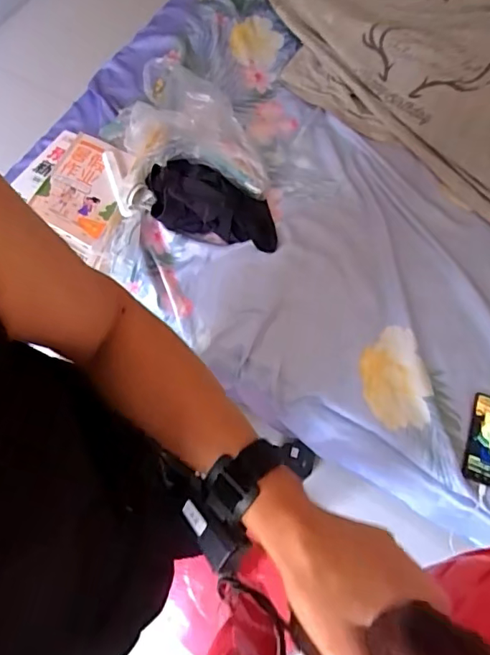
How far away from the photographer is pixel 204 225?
1.217m

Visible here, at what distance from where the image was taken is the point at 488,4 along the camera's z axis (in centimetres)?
133.3

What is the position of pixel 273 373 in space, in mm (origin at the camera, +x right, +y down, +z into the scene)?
(60, 97, 1116)

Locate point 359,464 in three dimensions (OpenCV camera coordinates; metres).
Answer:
(0.236, 0.278, 1.107)

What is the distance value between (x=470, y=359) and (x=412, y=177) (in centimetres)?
46.6

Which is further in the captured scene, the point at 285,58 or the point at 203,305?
the point at 285,58

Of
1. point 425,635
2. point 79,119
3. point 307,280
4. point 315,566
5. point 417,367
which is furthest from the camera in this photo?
point 79,119

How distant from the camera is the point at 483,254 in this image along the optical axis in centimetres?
116.9

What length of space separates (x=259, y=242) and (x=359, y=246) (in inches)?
9.75

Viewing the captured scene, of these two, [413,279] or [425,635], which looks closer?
[425,635]

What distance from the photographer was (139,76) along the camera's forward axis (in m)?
1.311

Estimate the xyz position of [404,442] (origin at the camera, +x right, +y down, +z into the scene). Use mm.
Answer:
(311, 218, 1044)

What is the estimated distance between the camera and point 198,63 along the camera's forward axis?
132.3cm

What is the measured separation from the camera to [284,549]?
360 mm

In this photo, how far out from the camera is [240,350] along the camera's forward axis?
3.687 feet

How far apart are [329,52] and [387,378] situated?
2.886ft

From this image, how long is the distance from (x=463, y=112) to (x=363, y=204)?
1.070 ft

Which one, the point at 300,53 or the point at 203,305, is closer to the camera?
the point at 203,305

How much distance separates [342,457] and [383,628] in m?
0.800

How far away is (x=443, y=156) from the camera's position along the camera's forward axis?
1.243 metres

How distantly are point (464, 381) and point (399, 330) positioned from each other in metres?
0.159

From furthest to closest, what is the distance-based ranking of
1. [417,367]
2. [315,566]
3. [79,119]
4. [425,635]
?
[79,119]
[417,367]
[315,566]
[425,635]

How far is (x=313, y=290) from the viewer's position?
119.7 cm
